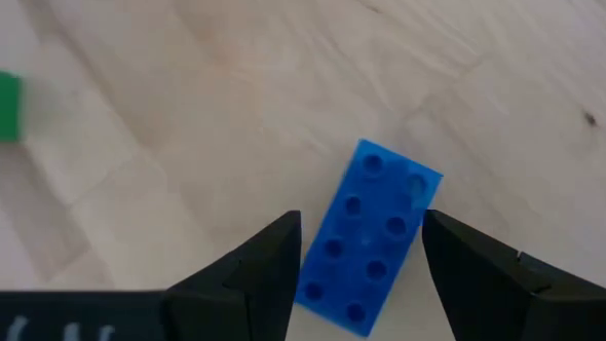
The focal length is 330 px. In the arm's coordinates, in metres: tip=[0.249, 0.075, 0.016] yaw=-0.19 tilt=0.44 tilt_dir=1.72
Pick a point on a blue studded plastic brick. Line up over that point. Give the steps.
Blue studded plastic brick: at (382, 200)
Going straight down, the gripper lands at: (363, 220)
Gap right in the picture: about 0.007 m
Gap up in the picture: about 0.006 m
Picture right, in the arm's axes = (cos(yaw), sin(yaw)) = (cos(-0.19), sin(-0.19)) = (0.982, -0.189)
Picture up, in the arm's axes = (-sin(yaw), cos(yaw)) = (0.189, 0.982)
Move = gap right * picture right + gap up * picture up = 0.007 * (0.982, -0.189) + 0.006 * (0.189, 0.982) = (0.008, 0.005) m
Target = tip + move = (0.249, 0.075) + (0.008, 0.005) = (0.257, 0.080) m
Length of the move = sqrt(0.008^2 + 0.005^2) = 0.009 m
Lined up already (within 0.02 m)? 0.009 < 0.02, so yes
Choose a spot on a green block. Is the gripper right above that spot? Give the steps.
Green block: at (10, 81)
Going straight down, the gripper lands at: (363, 220)
Gap right in the picture: about -0.172 m
Gap up in the picture: about 0.061 m
Picture right, in the arm's axes = (cos(yaw), sin(yaw)) = (cos(-0.19), sin(-0.19)) = (0.982, -0.189)
Picture up, in the arm's axes = (-sin(yaw), cos(yaw)) = (0.189, 0.982)
Move = gap right * picture right + gap up * picture up = -0.172 * (0.982, -0.189) + 0.061 * (0.189, 0.982) = (-0.157, 0.092) m
Target = tip + move = (0.249, 0.075) + (-0.157, 0.092) = (0.092, 0.167) m
Length of the move = sqrt((-0.157)^2 + 0.092^2) = 0.182 m
Lined up (within 0.02 m)? 0.182 >= 0.02, so no
